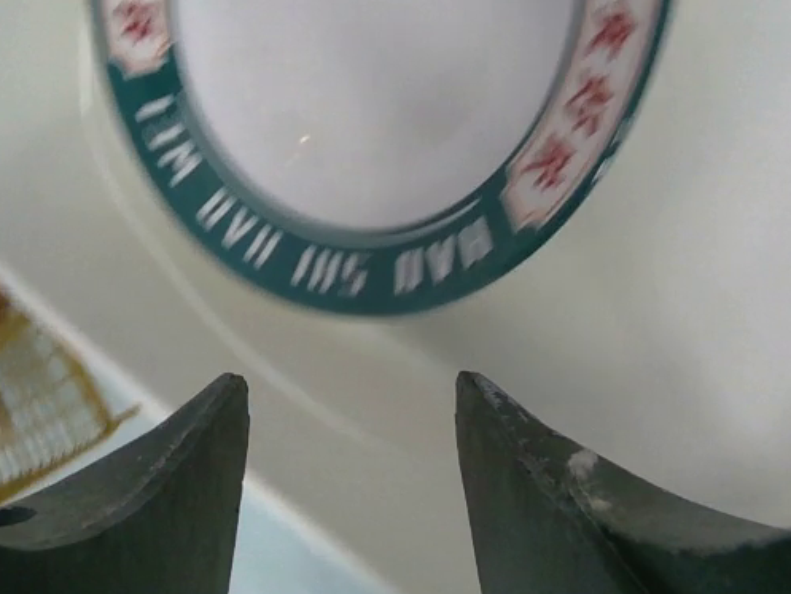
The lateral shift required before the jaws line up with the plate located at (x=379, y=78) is 8 millimetres right.
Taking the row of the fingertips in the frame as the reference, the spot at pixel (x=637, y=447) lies below it.
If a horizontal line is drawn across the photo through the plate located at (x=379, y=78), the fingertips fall below it.
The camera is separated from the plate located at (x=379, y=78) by 219 millimetres.
